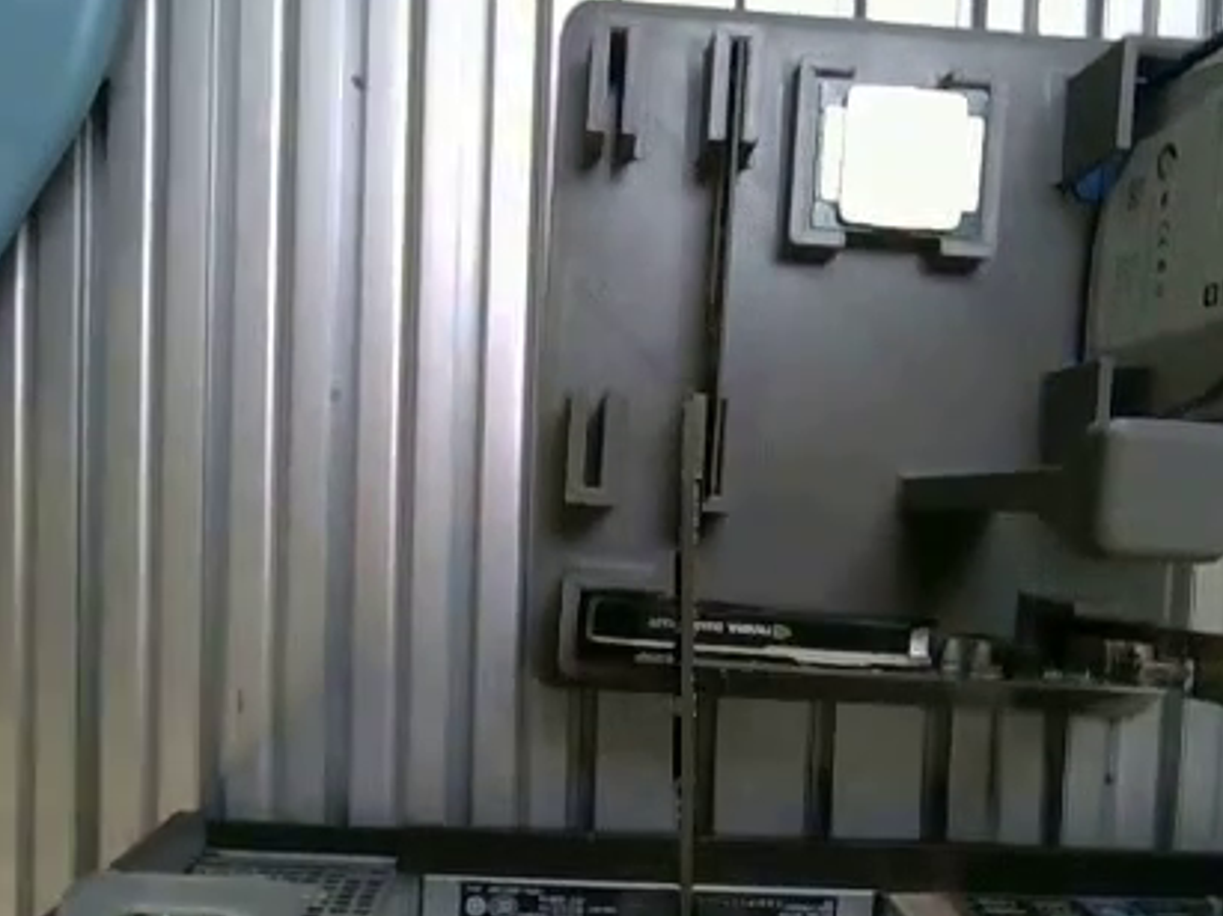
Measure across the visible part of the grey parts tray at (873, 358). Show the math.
True size ≈ 17.5 cm
Edge pixels: (541, 347), (1082, 289)
Apparent size = √((1082 − 541)² + (347 − 289)²) = 544 px
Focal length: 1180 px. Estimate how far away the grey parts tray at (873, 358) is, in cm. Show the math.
Distance from the camera = focal length × true size ÷ apparent size = 1180 × 17.5 ÷ 544 = 38.0 cm
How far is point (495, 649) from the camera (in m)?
0.380
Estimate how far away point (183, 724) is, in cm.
37.5
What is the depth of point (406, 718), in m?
0.380
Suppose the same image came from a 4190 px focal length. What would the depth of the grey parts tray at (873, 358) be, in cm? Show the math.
Distance from the camera = focal length × true size ÷ apparent size = 4190 × 17.5 ÷ 544 = 134.8 cm
